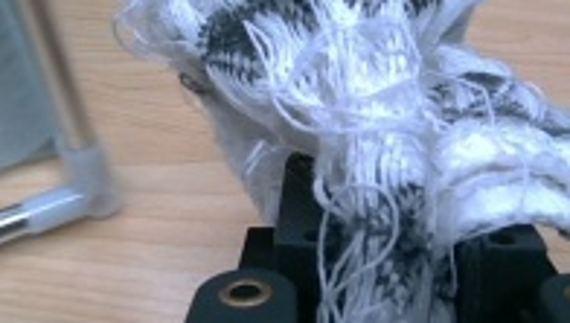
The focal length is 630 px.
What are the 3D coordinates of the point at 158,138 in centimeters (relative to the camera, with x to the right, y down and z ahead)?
(-4.6, -0.8, 23.6)

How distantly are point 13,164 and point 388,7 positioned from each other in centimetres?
17.8

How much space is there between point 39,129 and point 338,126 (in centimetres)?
18.5

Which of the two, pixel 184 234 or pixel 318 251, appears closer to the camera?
pixel 318 251

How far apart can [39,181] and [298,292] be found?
6.49 inches

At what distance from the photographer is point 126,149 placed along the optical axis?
0.232 meters

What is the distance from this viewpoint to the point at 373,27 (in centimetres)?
8.6

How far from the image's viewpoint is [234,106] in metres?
0.093

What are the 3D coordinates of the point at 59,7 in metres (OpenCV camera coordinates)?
(-0.103, -0.071, 0.299)

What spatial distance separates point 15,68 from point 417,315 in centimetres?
23.4

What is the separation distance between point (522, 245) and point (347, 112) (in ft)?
0.090

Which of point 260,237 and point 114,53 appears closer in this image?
point 260,237

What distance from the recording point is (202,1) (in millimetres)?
92

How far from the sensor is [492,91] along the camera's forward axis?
0.313ft

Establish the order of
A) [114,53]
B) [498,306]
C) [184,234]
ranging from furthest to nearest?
[114,53]
[184,234]
[498,306]

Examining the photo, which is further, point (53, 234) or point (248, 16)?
point (53, 234)

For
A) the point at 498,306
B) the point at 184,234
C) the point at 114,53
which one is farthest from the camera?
the point at 114,53

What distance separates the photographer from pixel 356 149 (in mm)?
80

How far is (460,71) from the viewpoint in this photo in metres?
0.098

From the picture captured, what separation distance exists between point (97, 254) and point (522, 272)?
15.1 centimetres

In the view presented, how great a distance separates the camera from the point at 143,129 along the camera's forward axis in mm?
240

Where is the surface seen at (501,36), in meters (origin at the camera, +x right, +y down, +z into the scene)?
(0.100, -0.057, 0.284)

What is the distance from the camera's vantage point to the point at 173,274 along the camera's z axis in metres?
0.193
